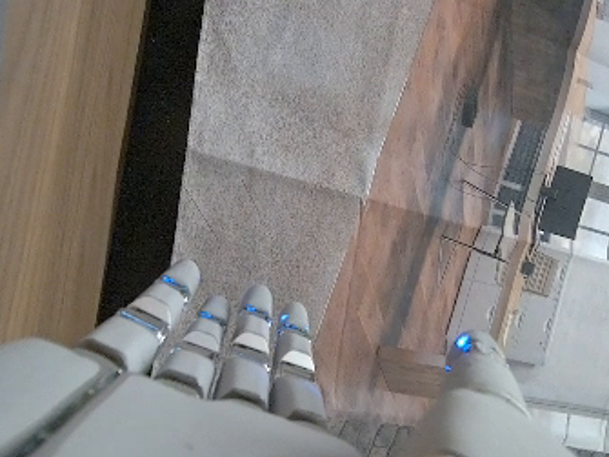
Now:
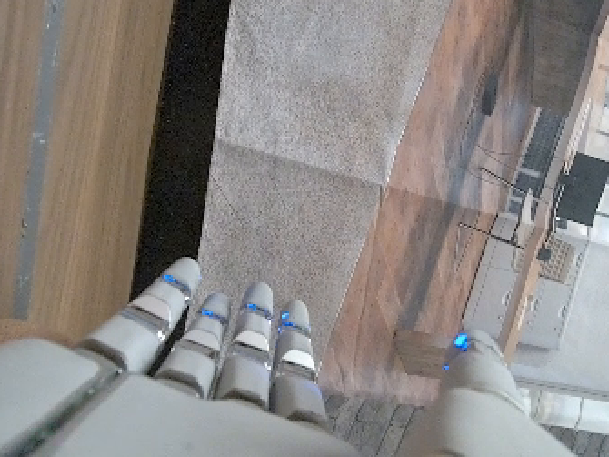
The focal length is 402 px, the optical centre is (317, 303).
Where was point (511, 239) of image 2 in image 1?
[494, 252]
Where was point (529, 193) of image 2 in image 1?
[511, 206]
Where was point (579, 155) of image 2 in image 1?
[559, 168]
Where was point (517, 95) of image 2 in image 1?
[497, 108]
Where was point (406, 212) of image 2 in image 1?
[387, 225]
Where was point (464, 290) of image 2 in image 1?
[448, 305]
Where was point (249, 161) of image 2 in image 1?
[224, 172]
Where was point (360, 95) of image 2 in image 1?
[339, 106]
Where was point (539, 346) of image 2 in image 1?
[524, 362]
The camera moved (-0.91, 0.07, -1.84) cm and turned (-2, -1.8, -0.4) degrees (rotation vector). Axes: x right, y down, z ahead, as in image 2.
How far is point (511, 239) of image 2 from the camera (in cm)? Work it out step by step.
Match in image 1: (494, 252)
Lens distortion: small
Without the rotation = (494, 252) rotated by (2, 1.8, 0.4) degrees = (511, 238)
Parallax in y = 238 − 239 = -1 px, too small to triangulate
Depth by eye ≈ 49.8 cm
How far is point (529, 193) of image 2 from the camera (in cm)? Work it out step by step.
Match in image 1: (511, 206)
Lens distortion: small, but non-square pixels can throw off triangulation
Depth by eye ≈ 49.3 cm
